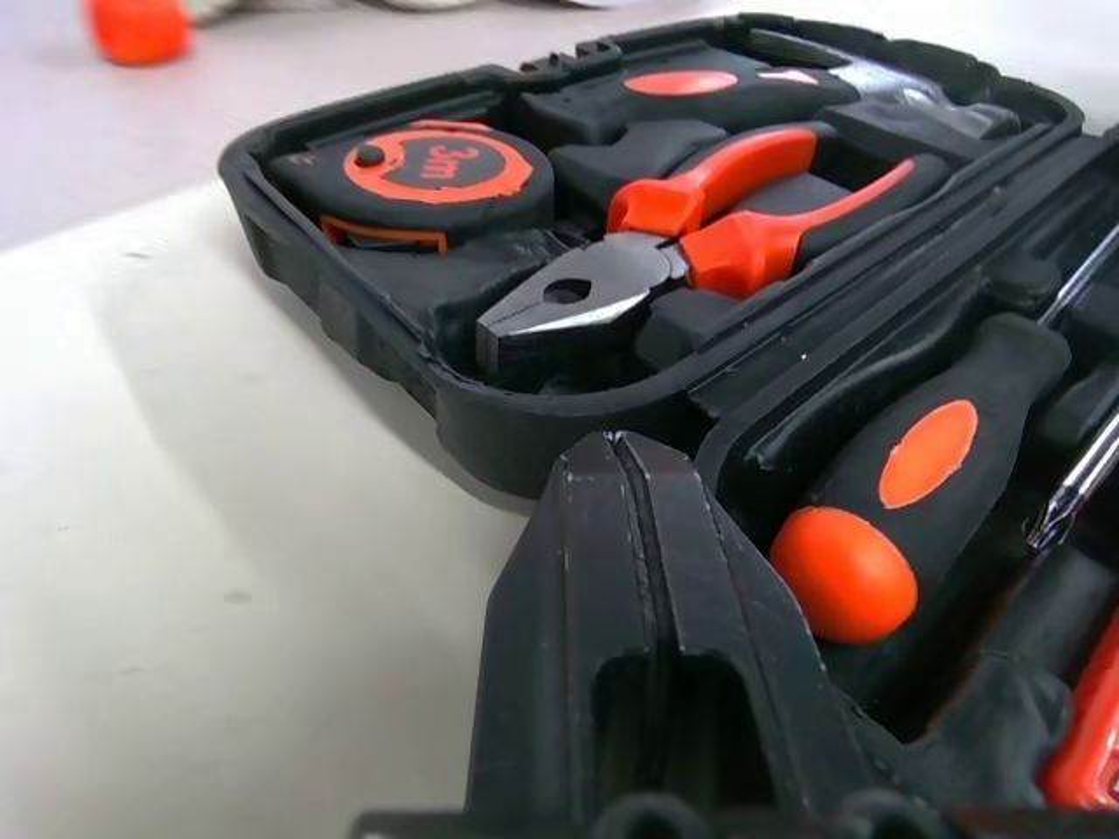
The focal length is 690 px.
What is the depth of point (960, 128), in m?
0.189
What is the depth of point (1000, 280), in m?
0.142
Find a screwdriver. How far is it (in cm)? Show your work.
Position in the image: (896, 507)
Edges: (914, 389), (1013, 466)
Size in the image = √((1013 − 914)² + (466 − 389)²) = 125 px
True size ≈ 1.9 cm
Distance = focal length × true size / size in the image = 690 × 1.9 / 125 = 10.5 cm
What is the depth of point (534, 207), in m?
0.149
